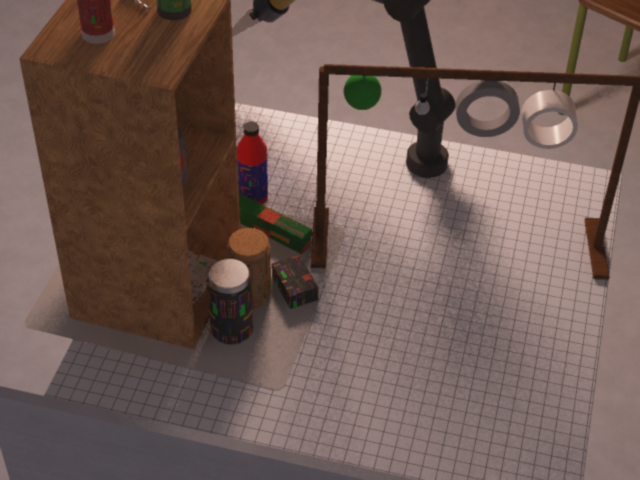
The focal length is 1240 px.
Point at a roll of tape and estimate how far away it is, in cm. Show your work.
Position in the image: (484, 91)
Edge pixels: (456, 108), (519, 108)
Size in pixels = 519 - 456 = 63 px
Actual size ≈ 10.9 cm
Depth = focal length × actual size / size in pixels = 1240 × 10.9 / 63 = 214.5 cm
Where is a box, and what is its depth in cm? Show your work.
Position in the image: (295, 281)
Edge pixels: (283, 260), (307, 303)
Size in pixels = √((307 - 283)² + (303 - 260)²) = 49 px
Actual size ≈ 9.6 cm
Depth = focal length × actual size / size in pixels = 1240 × 9.6 / 49 = 242.9 cm
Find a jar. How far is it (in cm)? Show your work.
Position in the image: (230, 301)
Edge pixels: (209, 302), (251, 300)
Size in pixels = √((251 - 209)² + (302 - 300)²) = 42 px
Actual size ≈ 7.4 cm
Depth = focal length × actual size / size in pixels = 1240 × 7.4 / 42 = 218.5 cm
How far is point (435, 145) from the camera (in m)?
2.538
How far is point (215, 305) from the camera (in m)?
2.187
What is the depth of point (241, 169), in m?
2.448
